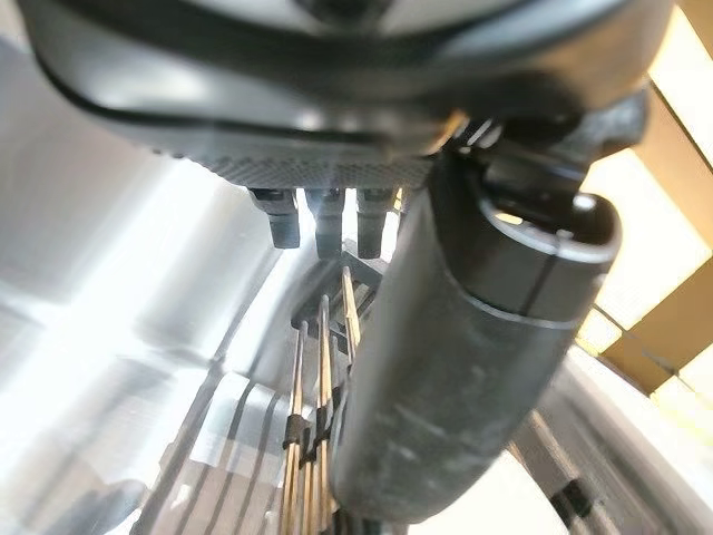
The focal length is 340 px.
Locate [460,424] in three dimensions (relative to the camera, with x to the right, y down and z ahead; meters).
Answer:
(0.017, 0.027, 0.064)

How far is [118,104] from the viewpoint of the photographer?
5.1cm

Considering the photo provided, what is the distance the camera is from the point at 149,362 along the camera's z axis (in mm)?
321

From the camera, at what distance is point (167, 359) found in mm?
329

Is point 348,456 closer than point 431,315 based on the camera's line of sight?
No

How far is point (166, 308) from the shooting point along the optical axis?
11.98 inches

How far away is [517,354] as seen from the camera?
0.174 ft

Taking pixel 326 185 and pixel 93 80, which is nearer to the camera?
pixel 93 80

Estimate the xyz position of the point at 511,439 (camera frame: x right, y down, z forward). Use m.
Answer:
(0.028, 0.032, 0.067)

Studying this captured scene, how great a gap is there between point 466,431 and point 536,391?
0.015 meters

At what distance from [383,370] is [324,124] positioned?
0.045 metres

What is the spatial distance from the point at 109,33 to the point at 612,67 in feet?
0.214

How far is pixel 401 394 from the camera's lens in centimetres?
6.5

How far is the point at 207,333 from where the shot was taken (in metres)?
0.320

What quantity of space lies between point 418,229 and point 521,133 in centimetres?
2.1

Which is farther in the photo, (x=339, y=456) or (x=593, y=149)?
(x=339, y=456)

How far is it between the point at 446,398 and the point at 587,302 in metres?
0.028

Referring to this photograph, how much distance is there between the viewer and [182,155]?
0.214 feet

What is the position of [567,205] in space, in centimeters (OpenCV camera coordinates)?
(3.0, -1.1, 5.2)

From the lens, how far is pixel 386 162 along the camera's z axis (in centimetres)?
6.5

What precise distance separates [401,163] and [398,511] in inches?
3.26
